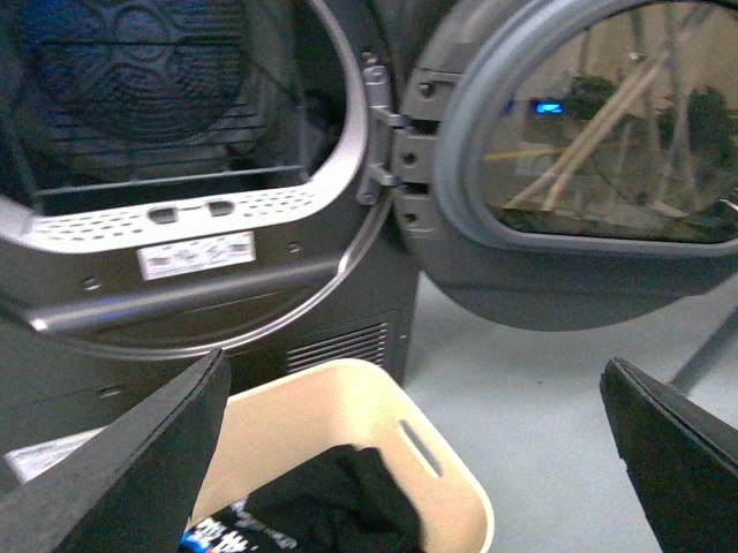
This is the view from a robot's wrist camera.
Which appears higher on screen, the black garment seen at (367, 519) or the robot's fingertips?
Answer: the robot's fingertips
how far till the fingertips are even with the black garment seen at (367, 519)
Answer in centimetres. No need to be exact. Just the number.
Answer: 20
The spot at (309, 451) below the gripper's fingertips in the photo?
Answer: yes
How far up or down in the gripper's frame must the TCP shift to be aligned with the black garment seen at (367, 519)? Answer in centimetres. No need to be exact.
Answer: down: 37
